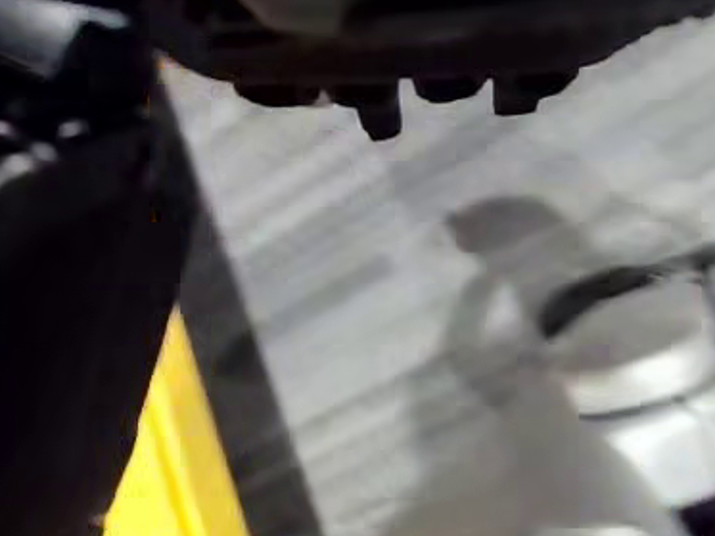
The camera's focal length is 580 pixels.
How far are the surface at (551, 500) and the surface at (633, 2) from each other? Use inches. They're about 7in apart.
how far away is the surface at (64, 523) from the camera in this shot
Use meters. About 0.07m.
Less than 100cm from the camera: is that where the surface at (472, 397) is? yes
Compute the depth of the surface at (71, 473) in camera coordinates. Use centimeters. Around 6cm.
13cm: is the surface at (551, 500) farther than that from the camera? yes
